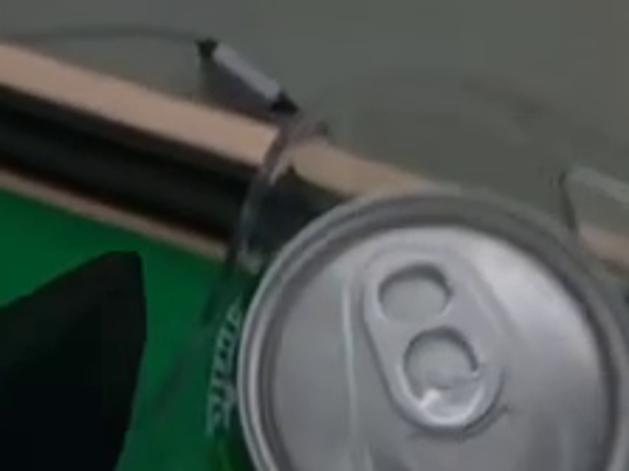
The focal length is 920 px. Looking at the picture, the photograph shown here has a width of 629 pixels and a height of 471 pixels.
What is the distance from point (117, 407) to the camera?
101 millimetres

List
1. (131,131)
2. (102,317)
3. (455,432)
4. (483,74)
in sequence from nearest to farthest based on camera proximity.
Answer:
(102,317)
(455,432)
(131,131)
(483,74)

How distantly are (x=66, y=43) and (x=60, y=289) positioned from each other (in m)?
1.31

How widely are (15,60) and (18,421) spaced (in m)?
0.23

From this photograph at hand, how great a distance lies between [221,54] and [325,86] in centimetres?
15.8

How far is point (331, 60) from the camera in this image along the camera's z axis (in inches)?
51.79

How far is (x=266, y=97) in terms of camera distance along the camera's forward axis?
123.4cm

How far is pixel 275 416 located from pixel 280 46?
1.24 m

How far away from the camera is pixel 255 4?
4.443 ft

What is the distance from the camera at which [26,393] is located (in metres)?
0.08

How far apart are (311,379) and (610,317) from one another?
0.136 feet

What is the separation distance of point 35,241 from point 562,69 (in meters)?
1.15

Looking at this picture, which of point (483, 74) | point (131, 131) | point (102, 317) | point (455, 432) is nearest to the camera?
point (102, 317)

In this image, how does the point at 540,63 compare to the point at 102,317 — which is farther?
the point at 540,63

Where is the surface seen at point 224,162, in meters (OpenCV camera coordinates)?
(-0.026, -0.022, 0.269)

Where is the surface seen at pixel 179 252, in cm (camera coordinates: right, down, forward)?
(-3.9, 0.4, 27.2)

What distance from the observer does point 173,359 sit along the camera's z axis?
259 millimetres

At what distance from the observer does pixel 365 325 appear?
127 millimetres

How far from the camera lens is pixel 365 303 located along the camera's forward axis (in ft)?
0.42

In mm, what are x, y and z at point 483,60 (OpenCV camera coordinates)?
(246, -256, 1316)

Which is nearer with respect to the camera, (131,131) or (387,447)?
(387,447)

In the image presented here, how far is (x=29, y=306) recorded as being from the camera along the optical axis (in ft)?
0.30

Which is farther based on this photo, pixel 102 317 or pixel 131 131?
pixel 131 131
